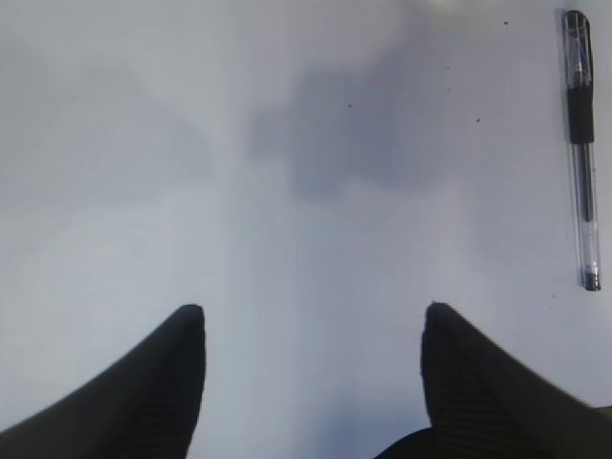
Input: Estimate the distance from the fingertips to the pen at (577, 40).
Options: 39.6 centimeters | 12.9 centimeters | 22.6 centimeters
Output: 22.6 centimeters
